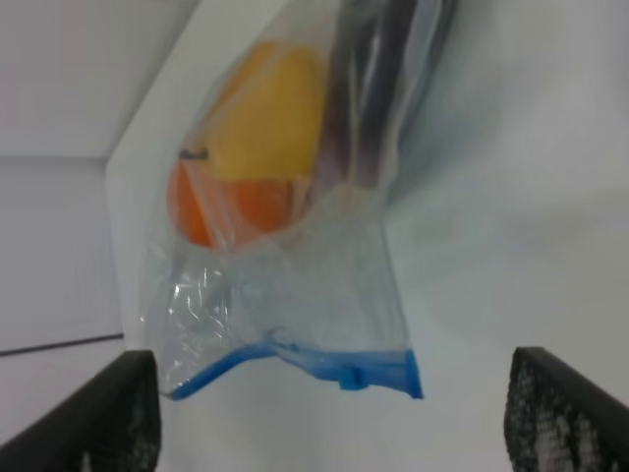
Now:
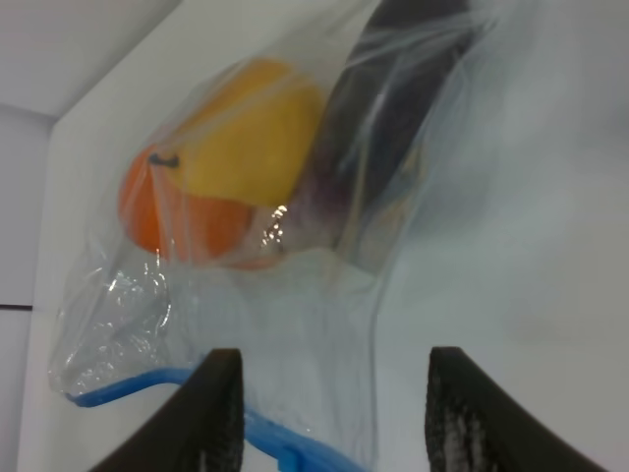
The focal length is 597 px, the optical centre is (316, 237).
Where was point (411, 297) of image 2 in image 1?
[450, 225]
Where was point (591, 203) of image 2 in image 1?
[597, 83]
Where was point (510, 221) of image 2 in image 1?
[526, 125]
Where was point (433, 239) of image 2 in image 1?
[459, 164]
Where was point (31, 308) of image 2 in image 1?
[123, 335]
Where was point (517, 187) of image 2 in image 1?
[525, 90]
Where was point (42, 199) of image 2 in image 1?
[111, 234]
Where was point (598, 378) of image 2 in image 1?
out of view
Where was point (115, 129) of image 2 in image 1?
[158, 151]
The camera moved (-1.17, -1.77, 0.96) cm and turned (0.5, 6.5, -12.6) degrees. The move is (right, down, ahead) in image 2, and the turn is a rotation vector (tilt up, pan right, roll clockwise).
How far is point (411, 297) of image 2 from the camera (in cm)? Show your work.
Same point in image 1: (450, 225)
Lens distortion: small
Corrected for the turn = (450, 225) rotated by (-0.5, -6.5, 12.6) degrees = (380, 252)
Parallax in y = 252 − 297 = -45 px
Pixels from centre = 252 − 237 = 15 px
Depth = (focal length × move down − pixels from centre × move ahead) ÷ parallax = (597 × (-1.77) − 15 × 0.96) ÷ (-45) = (-1056.69 − 14.4) ÷ (-45) = -1071.09 ÷ (-45) = 23.8 cm
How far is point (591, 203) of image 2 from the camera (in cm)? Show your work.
Same point in image 1: (597, 83)
Lens distortion: small
Corrected for the turn = (597, 83) rotated by (-0.5, -6.5, 12.6) degrees = (543, 150)
Parallax in y = 150 − 203 = -53 px
Pixels from centre = 150 − 237 = -87 px
Depth = (focal length × move down − pixels from centre × move ahead) ÷ parallax = (597 × (-1.77) − (-87) × 0.96) ÷ (-53) = (-1056.69 − (-83.52)) ÷ (-53) = -973.17 ÷ (-53) = 18.4 cm
